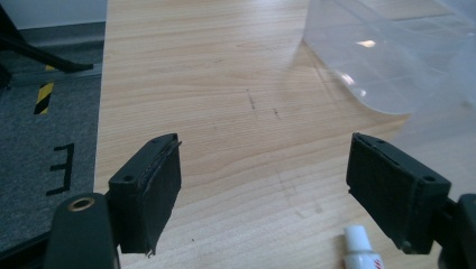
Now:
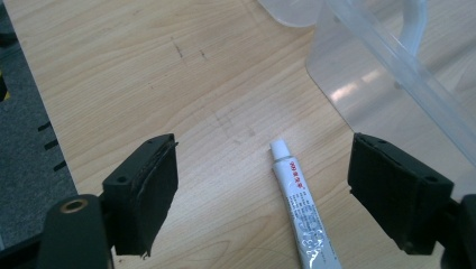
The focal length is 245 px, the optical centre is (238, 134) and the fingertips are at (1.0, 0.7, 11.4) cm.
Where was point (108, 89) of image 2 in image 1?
[170, 116]
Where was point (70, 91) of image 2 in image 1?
[130, 107]
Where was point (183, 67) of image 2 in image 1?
[253, 119]
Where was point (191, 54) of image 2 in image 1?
[264, 109]
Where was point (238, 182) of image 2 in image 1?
[294, 266]
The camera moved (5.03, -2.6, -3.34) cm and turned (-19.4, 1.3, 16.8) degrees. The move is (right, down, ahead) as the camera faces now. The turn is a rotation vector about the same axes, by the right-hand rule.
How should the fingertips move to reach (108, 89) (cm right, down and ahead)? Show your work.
Same point in image 1: (170, 116)
Lens distortion: small
Without the rotation = (170, 116) rotated by (19.4, -1.3, -16.8) degrees = (144, 52)
Parallax in y = 52 - 89 = -37 px
Pixels from centre = 52 - 134 = -82 px
Depth = (focal length · move down - pixels from centre · move ahead) / parallax = (245 · (-2.6) - (-82) · (-3.34)) / (-37) = (-637 - 273.88) / (-37) = -910.88 / (-37) = 24.6 cm
Right of the camera ≈ -13.2 cm
Down from the camera ≈ -4.6 cm
Offset = (right, down, depth) - fingertips = (-13.2, -4.6, 24.6) - (1.0, 0.7, 11.4) = (-14.2, -5.3, 13.2) cm
Would closing now pinch that exact spot? no
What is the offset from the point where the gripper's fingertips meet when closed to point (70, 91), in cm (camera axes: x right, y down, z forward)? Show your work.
Same point in image 1: (130, 107)
Lens distortion: small
Without the rotation = (130, 107) rotated by (19.4, -1.3, -16.8) degrees = (98, 55)
Parallax in y = 55 - 91 = -36 px
Pixels from centre = 55 - 134 = -79 px
Depth = (focal length · move down - pixels from centre · move ahead) / parallax = (245 · (-2.6) - (-79) · (-3.34)) / (-36) = (-637 - 263.86) / (-36) = -900.86 / (-36) = 25.0 cm
Right of the camera ≈ -17.4 cm
Down from the camera ≈ -4.5 cm
Offset = (right, down, depth) - fingertips = (-17.4, -4.5, 25.0) - (1.0, 0.7, 11.4) = (-18.4, -5.2, 13.6) cm
Would closing now pinch that exact spot? no
